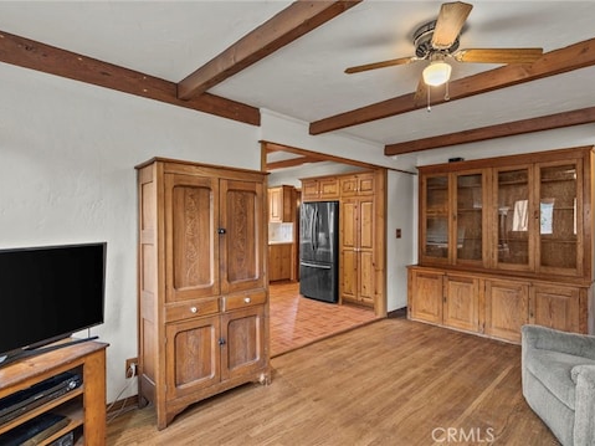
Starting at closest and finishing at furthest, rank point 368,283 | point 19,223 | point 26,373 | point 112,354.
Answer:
point 26,373 → point 19,223 → point 112,354 → point 368,283

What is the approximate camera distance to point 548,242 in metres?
3.87

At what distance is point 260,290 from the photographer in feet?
9.06

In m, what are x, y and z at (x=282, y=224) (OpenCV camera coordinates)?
(-0.35, 0.03, 7.76)

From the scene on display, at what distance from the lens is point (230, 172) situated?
255 centimetres

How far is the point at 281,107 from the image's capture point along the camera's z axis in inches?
124

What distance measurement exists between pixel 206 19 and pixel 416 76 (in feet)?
5.13

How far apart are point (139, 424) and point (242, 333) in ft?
2.93

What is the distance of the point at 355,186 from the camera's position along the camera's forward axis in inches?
208

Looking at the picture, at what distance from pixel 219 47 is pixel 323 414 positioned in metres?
2.56

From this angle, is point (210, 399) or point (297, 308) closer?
point (210, 399)

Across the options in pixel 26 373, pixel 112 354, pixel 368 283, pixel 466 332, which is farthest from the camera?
pixel 368 283

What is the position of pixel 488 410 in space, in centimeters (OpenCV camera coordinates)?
(137, 135, 244)

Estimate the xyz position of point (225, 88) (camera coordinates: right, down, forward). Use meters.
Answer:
(-0.59, -1.09, 2.73)

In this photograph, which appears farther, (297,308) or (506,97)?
(297,308)

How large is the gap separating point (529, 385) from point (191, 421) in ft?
7.81

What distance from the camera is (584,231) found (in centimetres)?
357

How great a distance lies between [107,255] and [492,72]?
9.91 feet

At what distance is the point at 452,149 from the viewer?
15.5ft

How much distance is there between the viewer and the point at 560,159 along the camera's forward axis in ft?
12.1

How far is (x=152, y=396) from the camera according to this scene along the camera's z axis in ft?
7.52

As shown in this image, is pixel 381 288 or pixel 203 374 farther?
pixel 381 288

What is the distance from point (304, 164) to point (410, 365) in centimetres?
391
